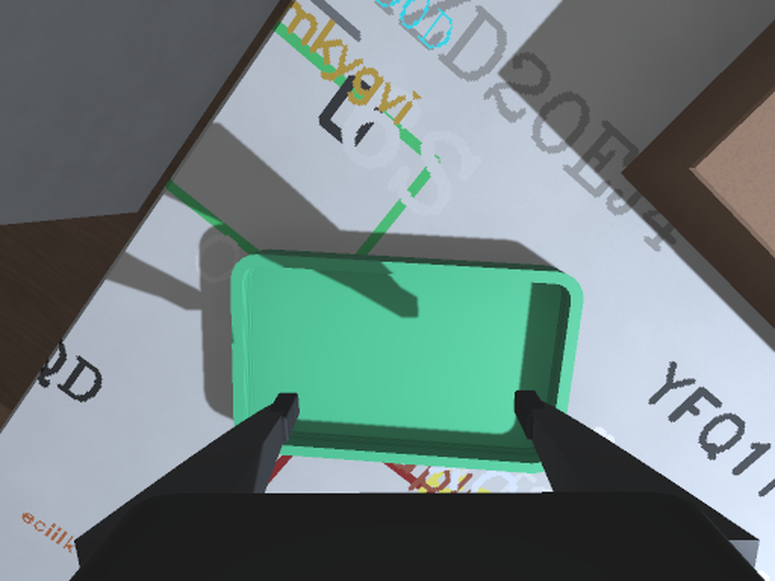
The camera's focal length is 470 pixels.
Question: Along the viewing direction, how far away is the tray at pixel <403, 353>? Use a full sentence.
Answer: In camera coordinates, the tray at pixel <403, 353> has a depth of 17.7 cm.

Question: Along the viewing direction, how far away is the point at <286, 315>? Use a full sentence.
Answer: In camera coordinates, the point at <286, 315> has a depth of 17.6 cm.

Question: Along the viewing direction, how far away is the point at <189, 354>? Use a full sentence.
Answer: In camera coordinates, the point at <189, 354> has a depth of 18.5 cm.

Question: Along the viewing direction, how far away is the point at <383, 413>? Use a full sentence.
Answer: In camera coordinates, the point at <383, 413> has a depth of 18.3 cm.

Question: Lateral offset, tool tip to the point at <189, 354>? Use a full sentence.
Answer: The horizontal offset in the image from the tool tip to the point at <189, 354> is 8.4 cm to the left.

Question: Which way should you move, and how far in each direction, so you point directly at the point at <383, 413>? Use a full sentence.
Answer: To line the gripper up with the point at <383, 413>, it should move 0.8 cm to the left and 2.1 cm down.

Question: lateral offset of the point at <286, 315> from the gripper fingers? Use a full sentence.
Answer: The lateral shift required before the jaws line up with the point at <286, 315> is 4.4 cm to the left.

